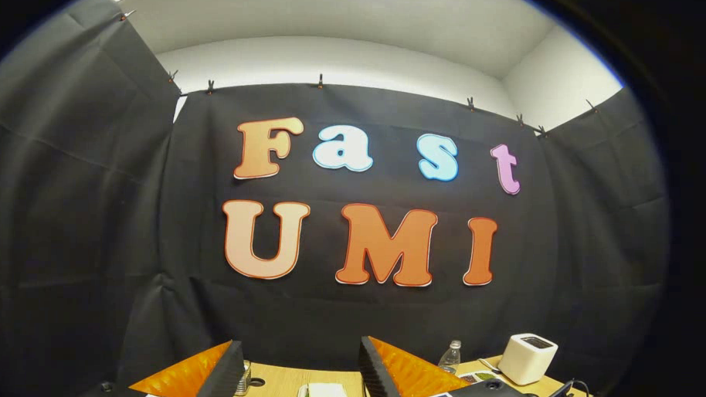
- How much more distant than the spot at pixel <317, 385> is the spot at pixel <320, 48>? (Unit: cm) No need to be exact. Return JSON.
- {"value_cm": 75}
- Can you measure the spot at pixel <320, 48> to the spot at pixel <389, 322>? (Unit: cm) No need to be exact. Return JSON.
- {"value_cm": 161}
- What's the depth to the spot at pixel <388, 337>? (Unit: cm) No need to be exact. Return JSON.
- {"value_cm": 70}
- Can you see whether the spot at pixel <188, 298> or the spot at pixel <507, 251> is farther from the camera? Return JSON.
- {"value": "spot at pixel <507, 251>"}
- Tell me the distance from the viewpoint to the spot at pixel <351, 330>. (Unit: cm) No need to be exact. Return JSON.
- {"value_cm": 69}
- what is distance of the spot at pixel <389, 322> to the camera
(Unit: cm) No need to be exact. Return JSON.
- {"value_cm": 71}
- How far apart, point to point, are the spot at pixel <351, 330> and the spot at pixel <317, 385>? (Unit: cm) No need to be exact. Return JSON.
- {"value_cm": 24}
- Straight-line distance, the spot at pixel <507, 251> to the spot at pixel <388, 337>? (Unit: cm) No need to be exact. Return JSON.
- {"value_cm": 61}
